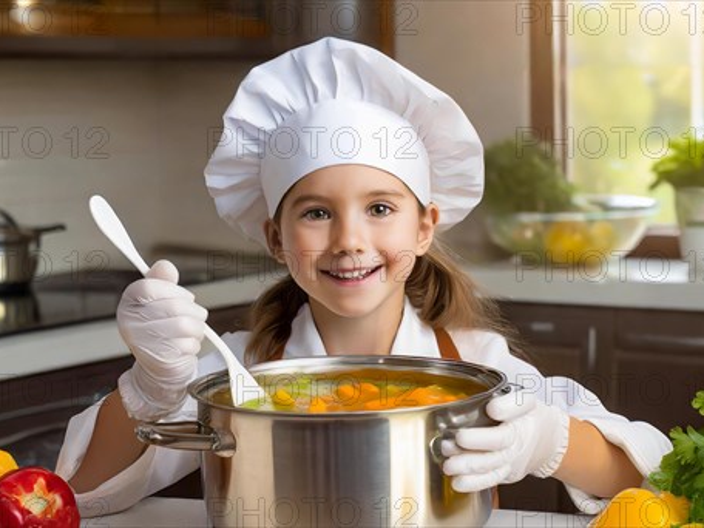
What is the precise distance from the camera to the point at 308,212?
4.99ft

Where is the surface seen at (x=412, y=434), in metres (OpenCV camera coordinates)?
(0.05, 0.13, 1.03)

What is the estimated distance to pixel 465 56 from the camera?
3.36 meters

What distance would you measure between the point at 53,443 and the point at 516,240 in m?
1.24

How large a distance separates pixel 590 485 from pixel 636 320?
1.53 m

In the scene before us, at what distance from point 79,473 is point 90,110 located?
1936mm

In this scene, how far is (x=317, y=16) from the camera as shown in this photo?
124 inches

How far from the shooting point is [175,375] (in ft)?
4.29

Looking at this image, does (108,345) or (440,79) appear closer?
(108,345)

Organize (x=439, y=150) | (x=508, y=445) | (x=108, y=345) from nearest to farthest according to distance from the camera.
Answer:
(x=508, y=445)
(x=439, y=150)
(x=108, y=345)

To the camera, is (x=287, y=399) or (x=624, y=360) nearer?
(x=287, y=399)

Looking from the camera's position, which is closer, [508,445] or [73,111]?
[508,445]

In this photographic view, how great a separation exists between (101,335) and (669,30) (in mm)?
1625

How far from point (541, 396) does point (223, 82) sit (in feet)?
6.81

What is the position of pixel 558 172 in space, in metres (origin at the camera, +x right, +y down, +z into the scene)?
(0.50, -0.22, 3.24)

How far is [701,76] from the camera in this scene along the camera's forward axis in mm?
3314

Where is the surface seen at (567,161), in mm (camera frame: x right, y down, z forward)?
(549, -262, 3437)

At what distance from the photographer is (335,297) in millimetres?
1517

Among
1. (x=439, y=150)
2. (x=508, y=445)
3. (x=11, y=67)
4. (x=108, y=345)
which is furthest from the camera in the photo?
(x=11, y=67)

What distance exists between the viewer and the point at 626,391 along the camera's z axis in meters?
2.90

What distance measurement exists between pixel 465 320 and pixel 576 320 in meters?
1.26

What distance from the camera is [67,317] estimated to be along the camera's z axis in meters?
2.66

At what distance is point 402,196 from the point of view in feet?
5.07
